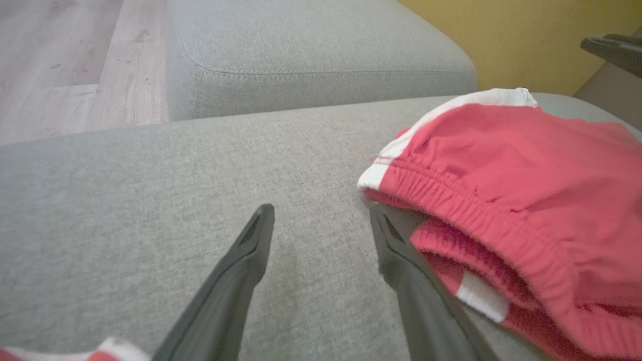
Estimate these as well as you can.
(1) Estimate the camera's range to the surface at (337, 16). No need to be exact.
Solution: Close to 16 inches.
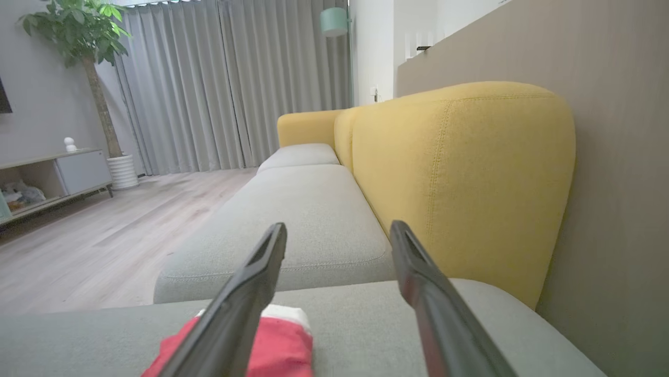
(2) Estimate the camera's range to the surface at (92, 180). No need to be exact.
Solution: Close to 90 inches.
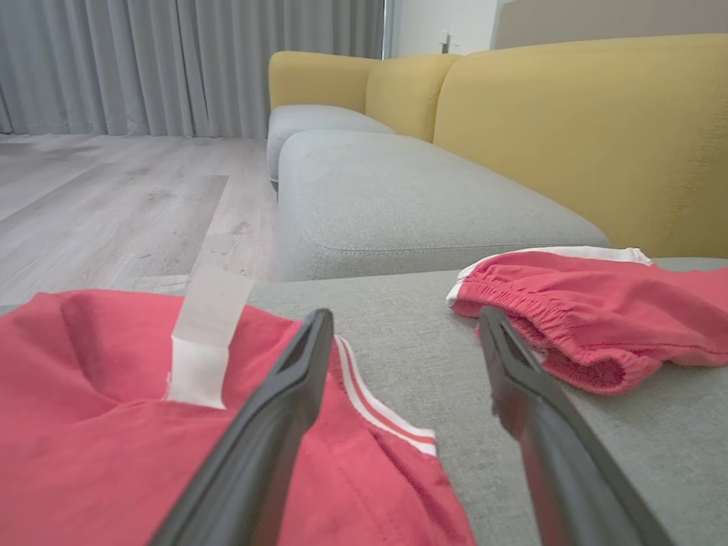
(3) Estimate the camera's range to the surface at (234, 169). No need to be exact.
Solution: Close to 90 inches.
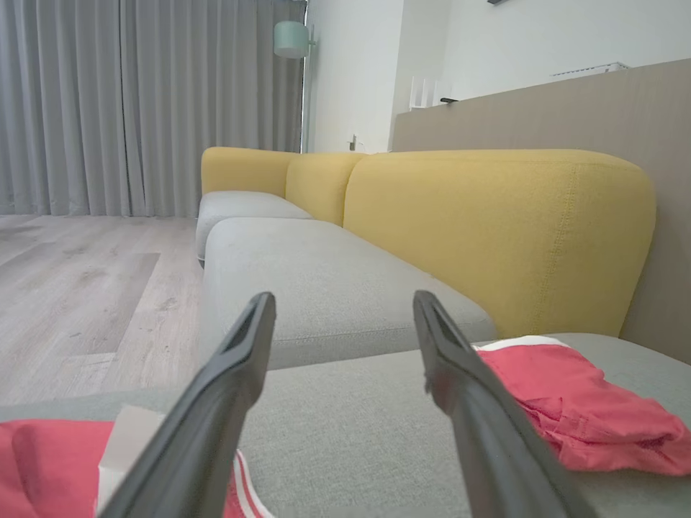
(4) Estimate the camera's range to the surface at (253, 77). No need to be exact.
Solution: Close to 129 inches.
